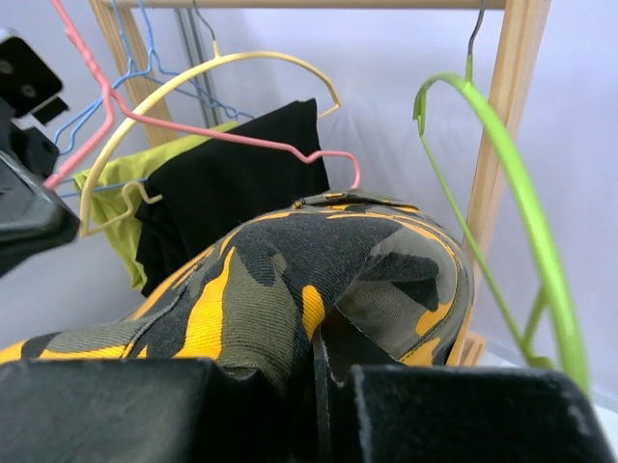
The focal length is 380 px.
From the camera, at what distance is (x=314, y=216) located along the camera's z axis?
0.394ft

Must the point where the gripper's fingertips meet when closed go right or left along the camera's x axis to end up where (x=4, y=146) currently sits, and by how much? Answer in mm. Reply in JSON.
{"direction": "left", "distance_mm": 157}

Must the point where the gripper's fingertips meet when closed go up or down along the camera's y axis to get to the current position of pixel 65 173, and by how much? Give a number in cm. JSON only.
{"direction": "up", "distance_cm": 6.1}

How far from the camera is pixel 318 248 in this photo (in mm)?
103

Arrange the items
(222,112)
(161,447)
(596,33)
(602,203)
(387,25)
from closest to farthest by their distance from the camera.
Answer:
(161,447)
(596,33)
(602,203)
(387,25)
(222,112)

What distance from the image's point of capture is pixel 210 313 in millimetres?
83

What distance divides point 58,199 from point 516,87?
0.28m

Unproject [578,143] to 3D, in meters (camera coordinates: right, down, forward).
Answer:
(0.317, -0.108, 0.439)

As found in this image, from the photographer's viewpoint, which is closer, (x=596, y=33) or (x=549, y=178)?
(x=596, y=33)

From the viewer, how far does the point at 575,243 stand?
19.66 inches

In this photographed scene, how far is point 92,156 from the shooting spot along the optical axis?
2.216ft

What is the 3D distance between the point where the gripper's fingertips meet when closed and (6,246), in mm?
139

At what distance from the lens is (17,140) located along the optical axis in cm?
21.9

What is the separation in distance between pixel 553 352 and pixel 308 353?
2.247ft

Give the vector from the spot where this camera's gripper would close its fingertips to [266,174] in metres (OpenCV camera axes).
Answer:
(-0.052, -0.100, 0.351)

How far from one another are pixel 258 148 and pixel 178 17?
41.7 cm

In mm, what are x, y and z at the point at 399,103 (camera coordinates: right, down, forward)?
(134, -194, 559)

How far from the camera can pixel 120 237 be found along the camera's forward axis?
56.5 centimetres

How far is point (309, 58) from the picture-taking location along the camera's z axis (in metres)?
0.61

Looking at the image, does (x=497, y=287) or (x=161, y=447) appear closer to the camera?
(x=161, y=447)

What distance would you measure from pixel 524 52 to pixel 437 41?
0.27 meters

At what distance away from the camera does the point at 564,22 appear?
393mm

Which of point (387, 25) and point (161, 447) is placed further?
point (387, 25)

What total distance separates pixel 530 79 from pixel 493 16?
20.3 centimetres

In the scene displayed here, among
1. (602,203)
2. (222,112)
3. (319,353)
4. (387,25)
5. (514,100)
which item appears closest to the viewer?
(319,353)

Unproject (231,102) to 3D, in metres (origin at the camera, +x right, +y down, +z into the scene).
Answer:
(-0.164, -0.279, 0.796)

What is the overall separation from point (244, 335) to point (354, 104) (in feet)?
1.93
